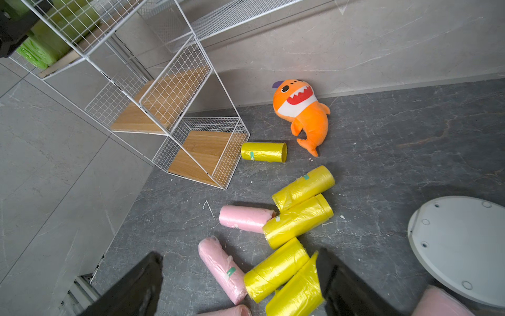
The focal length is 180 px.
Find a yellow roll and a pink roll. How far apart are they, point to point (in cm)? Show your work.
Yellow roll: at (281, 266), depth ≈ 33.6 cm
Pink roll: at (227, 272), depth ≈ 36.8 cm
Gap in the image plane ≈ 11.1 cm
Depth gap = 36.8 − 33.6 = 3.2 cm
Distance = √(gap in the image plane² + depth gap²) = √(11.1² + 3.2²) = 11.6 cm
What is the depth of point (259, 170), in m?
0.519
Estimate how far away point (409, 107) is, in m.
0.429
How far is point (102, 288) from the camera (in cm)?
53.9
